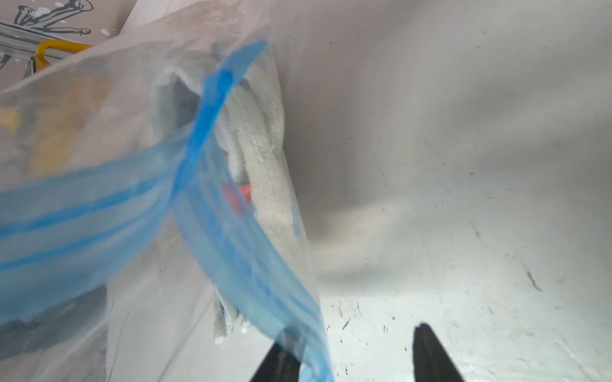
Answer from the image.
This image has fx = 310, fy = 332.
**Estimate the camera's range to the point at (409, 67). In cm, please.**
17.5

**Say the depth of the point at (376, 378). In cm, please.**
19.7

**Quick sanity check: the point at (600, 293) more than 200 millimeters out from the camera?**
no

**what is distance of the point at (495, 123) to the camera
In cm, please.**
13.9

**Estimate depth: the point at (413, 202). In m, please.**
0.175

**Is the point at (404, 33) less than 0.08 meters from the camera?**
no

